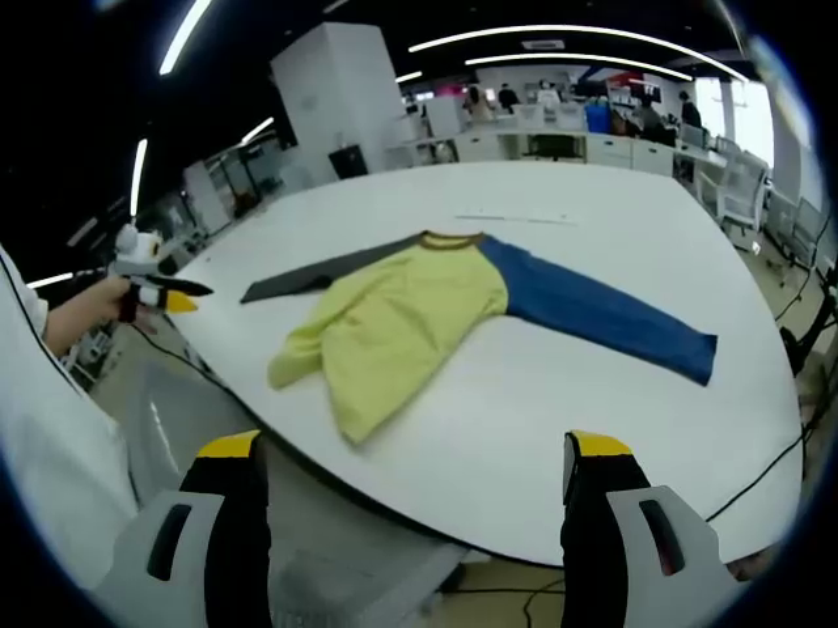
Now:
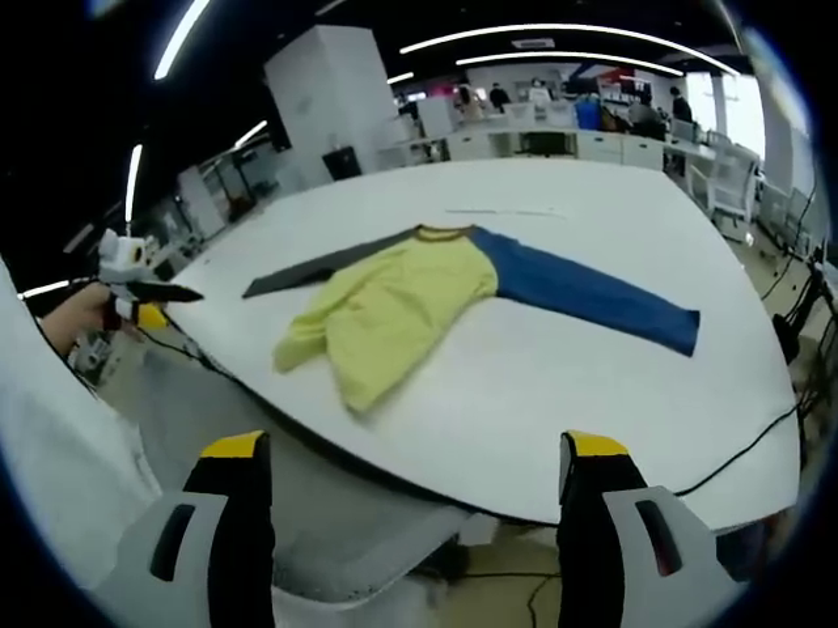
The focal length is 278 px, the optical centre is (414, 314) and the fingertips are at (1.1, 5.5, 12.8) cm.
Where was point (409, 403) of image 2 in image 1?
[408, 433]
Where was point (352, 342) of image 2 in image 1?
[349, 361]
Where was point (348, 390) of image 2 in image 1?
[344, 417]
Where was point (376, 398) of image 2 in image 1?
[372, 429]
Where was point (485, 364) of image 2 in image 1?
[491, 392]
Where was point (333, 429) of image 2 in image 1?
[327, 456]
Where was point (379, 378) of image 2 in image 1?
[376, 406]
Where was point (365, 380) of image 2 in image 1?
[362, 407]
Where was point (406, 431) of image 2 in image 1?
[404, 462]
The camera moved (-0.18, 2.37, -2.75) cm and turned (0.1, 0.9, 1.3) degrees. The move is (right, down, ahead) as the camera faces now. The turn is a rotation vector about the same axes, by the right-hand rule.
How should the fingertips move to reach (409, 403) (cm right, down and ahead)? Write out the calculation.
In image 1: (408, 433)
Lens distortion: too large to triangulate
Depth by eye ≈ 28.7 cm
Right of the camera ≈ -0.6 cm
Down from the camera ≈ 9.6 cm
Offset = (right, down, depth) - fingertips = (-0.6, 9.6, 28.7) - (1.1, 5.5, 12.8) = (-1.7, 4.1, 15.9) cm
Would closing now pinch that exact spot? no
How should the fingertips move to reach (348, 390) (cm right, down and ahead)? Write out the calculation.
In image 1: (344, 417)
Lens distortion: too large to triangulate
Depth by eye ≈ 29.7 cm
Right of the camera ≈ -7.3 cm
Down from the camera ≈ 8.5 cm
Offset = (right, down, depth) - fingertips = (-7.3, 8.5, 29.7) - (1.1, 5.5, 12.8) = (-8.4, 3.0, 16.9) cm
Would closing now pinch that exact spot? no
